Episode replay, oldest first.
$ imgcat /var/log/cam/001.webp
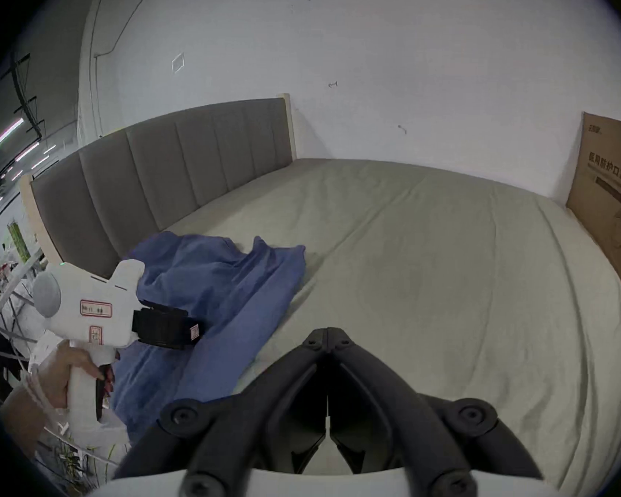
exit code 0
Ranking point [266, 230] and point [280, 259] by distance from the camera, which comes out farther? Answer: point [266, 230]
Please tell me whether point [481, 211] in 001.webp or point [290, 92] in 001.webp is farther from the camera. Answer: point [290, 92] in 001.webp
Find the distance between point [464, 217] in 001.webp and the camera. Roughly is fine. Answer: 16 inches
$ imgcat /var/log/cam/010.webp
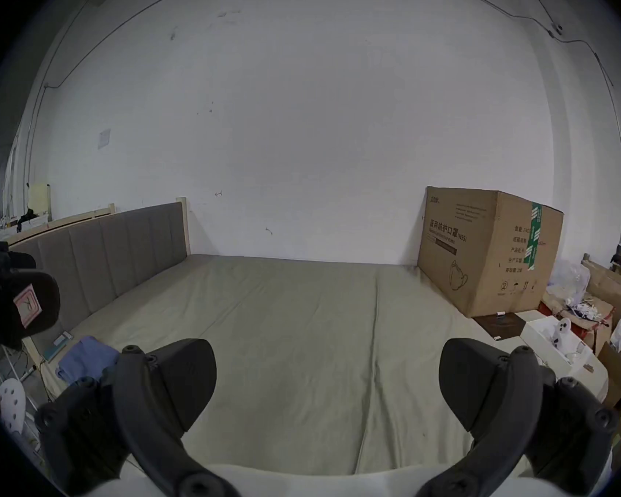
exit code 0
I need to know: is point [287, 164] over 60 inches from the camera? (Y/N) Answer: N
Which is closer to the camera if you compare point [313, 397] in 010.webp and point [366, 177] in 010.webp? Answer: point [313, 397] in 010.webp
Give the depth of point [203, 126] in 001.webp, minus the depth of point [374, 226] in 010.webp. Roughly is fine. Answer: -22 inches
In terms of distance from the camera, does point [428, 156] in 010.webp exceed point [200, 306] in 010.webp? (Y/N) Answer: Y
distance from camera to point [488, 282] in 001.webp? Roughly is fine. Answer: 10 inches
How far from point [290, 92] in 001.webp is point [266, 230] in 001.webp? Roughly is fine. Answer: 35 inches
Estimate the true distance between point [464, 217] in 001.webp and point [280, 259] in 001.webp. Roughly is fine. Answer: 17 inches
